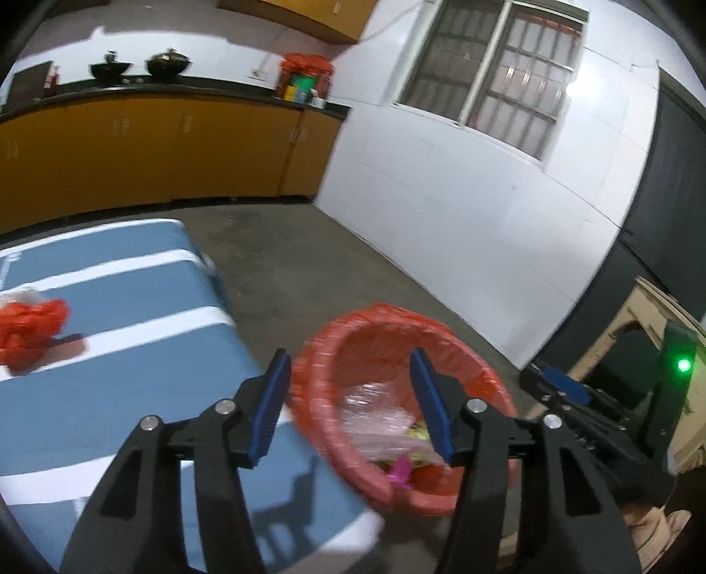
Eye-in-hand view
1. Given 70 centimeters, is the red liner at 354,334 nearer the camera than that? True or false?
True
2. Let me check the distance from the blue striped table at 131,398 to the red liner at 354,334. A rough figure will do. Answer in a sentence.
A straight line from the blue striped table at 131,398 to the red liner at 354,334 would be 26 centimeters long.
3. what's the real distance point 259,214 to the black counter at 177,90
A rough figure will do. Answer in a sentence.
The actual distance between point 259,214 and the black counter at 177,90 is close to 100 centimeters.
4. How far off is the blue striped table at 131,398 from whoever took this picture? A rough figure will do. Answer in a sentence.
The picture puts the blue striped table at 131,398 at a depth of 16 centimeters.
